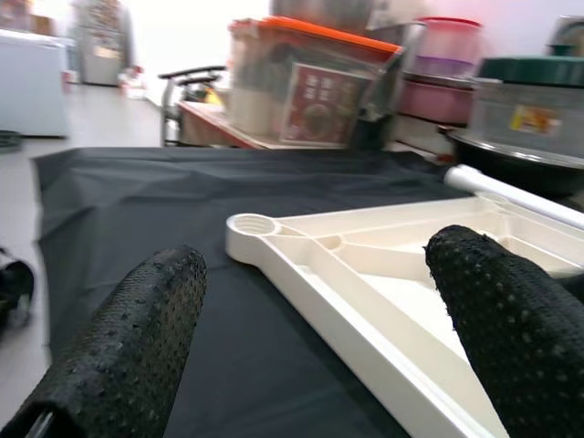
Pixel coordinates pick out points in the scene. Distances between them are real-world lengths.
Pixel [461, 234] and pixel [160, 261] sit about 74 mm from each other.
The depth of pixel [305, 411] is 227 mm.
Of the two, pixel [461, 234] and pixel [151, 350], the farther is pixel [461, 234].
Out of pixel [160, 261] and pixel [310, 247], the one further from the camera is pixel [310, 247].
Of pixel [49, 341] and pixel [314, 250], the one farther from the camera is pixel [314, 250].
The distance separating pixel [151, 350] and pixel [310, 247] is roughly 314 mm.
